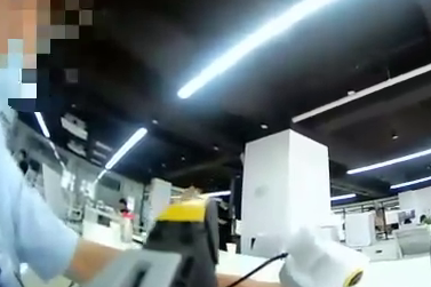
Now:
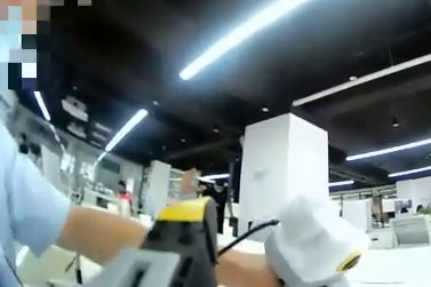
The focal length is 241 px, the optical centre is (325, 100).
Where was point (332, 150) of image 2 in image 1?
[332, 164]
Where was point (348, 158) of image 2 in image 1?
[349, 172]
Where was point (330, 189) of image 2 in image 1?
[333, 203]
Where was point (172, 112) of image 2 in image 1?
[171, 130]
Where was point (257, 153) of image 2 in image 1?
[258, 170]
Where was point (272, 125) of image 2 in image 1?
[272, 141]
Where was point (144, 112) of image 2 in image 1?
[144, 131]
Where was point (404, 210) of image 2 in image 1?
[407, 221]
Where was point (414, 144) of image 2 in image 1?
[414, 155]
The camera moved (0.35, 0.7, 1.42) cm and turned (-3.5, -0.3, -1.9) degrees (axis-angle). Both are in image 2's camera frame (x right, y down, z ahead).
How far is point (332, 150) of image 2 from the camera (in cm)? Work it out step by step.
Same point in image 1: (332, 164)
Lens distortion: small
Corrected for the turn = (332, 164) rotated by (3.5, 0.3, 1.9) degrees = (331, 149)
Parallax in x = 331 - 332 = -1 px, too small to triangulate
Depth by eye ≈ 503.1 cm
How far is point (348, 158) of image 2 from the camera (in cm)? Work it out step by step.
Same point in image 1: (349, 172)
Lens distortion: small
Corrected for the turn = (349, 172) rotated by (3.5, 0.3, 1.9) degrees = (348, 157)
Parallax in y = 157 - 158 = -1 px, too small to triangulate
Depth by eye ≈ 497.3 cm
